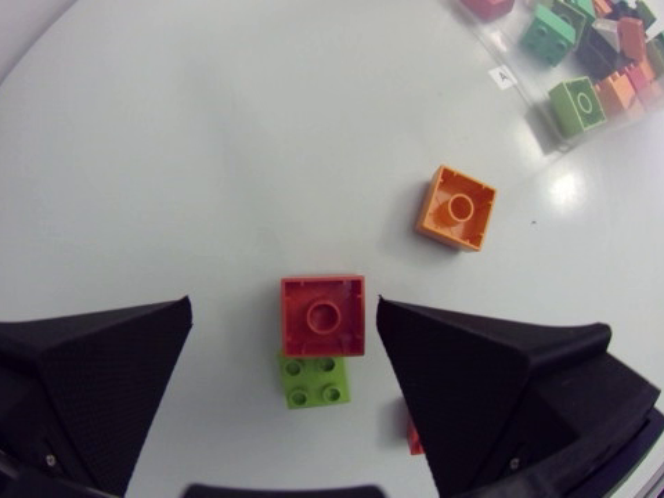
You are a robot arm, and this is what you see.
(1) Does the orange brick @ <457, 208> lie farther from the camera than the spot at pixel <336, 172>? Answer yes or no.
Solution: no
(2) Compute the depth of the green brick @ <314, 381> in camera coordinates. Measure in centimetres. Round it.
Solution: Its depth is about 14 centimetres.
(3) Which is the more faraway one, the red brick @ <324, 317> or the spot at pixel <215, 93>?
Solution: The spot at pixel <215, 93> is further.
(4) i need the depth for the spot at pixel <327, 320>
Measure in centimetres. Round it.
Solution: Looks like 12 centimetres.
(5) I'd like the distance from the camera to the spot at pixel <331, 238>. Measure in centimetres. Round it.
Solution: The depth is 16 centimetres.
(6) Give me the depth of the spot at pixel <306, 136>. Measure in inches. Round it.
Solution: It's about 7 inches away.
